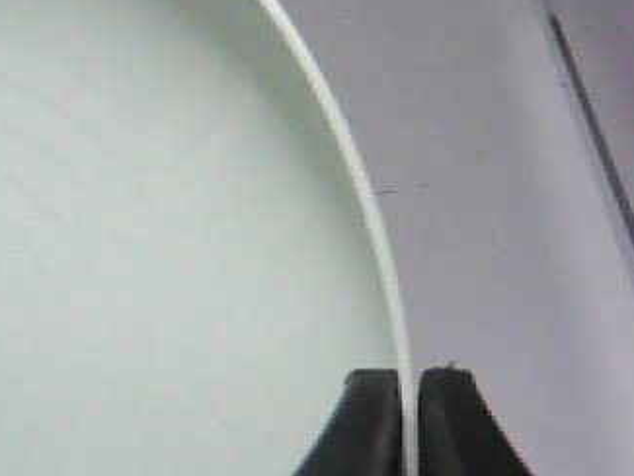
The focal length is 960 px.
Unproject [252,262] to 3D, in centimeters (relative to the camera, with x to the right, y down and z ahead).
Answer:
(-1.0, 0.4, 14.5)

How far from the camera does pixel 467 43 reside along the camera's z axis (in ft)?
7.115

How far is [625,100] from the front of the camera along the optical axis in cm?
140.7

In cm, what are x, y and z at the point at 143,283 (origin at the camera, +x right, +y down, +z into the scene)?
(-2.6, 0.7, 15.1)

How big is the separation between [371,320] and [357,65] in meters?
2.092

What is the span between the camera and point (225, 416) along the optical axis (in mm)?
146

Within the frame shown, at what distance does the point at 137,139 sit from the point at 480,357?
135.0 cm

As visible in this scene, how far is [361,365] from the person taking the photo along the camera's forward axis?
0.138 m

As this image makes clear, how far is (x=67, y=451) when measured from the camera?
0.155 m

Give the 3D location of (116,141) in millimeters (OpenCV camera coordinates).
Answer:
(-31, -15, 153)

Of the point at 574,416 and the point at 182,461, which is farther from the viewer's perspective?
the point at 574,416

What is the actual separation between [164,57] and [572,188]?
5.337 feet

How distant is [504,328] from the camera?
148.4 centimetres

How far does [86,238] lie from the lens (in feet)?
0.507

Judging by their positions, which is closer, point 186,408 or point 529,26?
point 186,408

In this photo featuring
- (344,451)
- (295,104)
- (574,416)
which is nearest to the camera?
(344,451)

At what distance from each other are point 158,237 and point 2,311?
0.095ft

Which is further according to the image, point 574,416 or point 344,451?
point 574,416

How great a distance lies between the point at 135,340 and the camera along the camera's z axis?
15.2 centimetres

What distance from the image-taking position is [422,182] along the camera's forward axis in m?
1.808

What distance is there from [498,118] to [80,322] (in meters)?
1.825

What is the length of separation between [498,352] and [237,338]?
1.354 m

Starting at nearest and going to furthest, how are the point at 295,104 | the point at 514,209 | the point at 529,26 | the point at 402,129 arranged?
the point at 295,104
the point at 514,209
the point at 402,129
the point at 529,26
